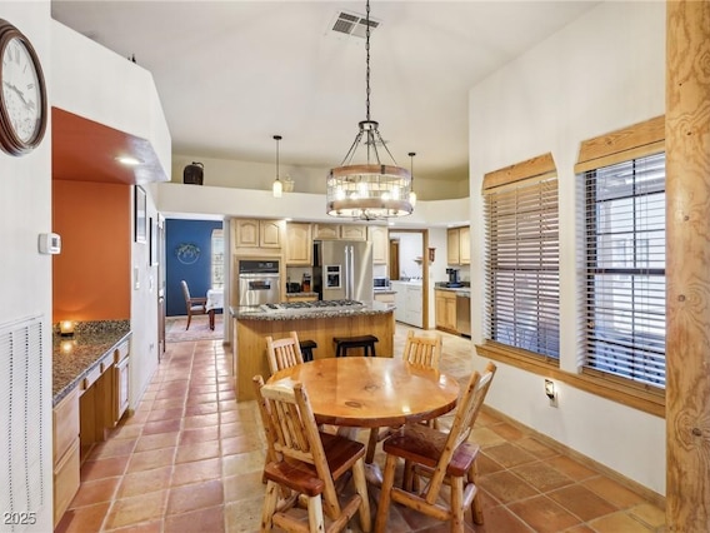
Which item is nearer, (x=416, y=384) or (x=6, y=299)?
(x=6, y=299)

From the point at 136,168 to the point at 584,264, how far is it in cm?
334

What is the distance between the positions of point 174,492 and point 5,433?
1.27 meters

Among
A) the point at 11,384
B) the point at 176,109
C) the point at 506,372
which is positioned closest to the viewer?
the point at 11,384

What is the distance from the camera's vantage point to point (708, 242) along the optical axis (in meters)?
1.52

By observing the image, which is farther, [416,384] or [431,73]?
[431,73]

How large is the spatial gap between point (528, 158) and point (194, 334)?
21.8ft

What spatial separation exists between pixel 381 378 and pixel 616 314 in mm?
1561

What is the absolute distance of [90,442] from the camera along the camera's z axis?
9.82 feet

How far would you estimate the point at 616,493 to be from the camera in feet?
7.35

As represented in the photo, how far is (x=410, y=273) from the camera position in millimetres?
9551

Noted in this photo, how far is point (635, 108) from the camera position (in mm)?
2233

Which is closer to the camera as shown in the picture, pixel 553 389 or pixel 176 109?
pixel 553 389

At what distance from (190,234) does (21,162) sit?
8.85 meters

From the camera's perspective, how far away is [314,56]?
122 inches

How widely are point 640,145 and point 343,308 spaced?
2962 millimetres

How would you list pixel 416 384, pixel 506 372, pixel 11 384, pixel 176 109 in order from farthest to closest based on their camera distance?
pixel 176 109, pixel 506 372, pixel 416 384, pixel 11 384

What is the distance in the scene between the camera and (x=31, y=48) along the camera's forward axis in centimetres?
153

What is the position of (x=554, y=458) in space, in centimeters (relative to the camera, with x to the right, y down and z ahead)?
(140, 134, 266)

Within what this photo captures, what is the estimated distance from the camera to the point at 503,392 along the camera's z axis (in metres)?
3.28

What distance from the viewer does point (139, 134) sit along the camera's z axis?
7.69ft

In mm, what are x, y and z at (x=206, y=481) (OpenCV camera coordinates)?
(-935, 1358, 2464)

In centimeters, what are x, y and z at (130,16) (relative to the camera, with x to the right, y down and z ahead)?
(-147, -164, 257)
